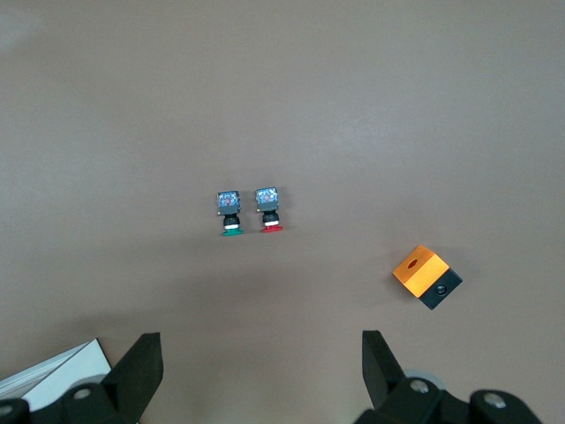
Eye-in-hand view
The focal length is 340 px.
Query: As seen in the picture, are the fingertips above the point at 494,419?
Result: Yes.
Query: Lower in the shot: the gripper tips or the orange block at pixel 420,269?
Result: In the shot, the gripper tips appear lower than the orange block at pixel 420,269.
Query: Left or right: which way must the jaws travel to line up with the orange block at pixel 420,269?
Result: Hmm, right.
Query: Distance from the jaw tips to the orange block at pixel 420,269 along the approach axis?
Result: Roughly 37.7cm.
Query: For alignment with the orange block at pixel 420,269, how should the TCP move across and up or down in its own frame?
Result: Go 23.4cm to the right and 7.5cm down.
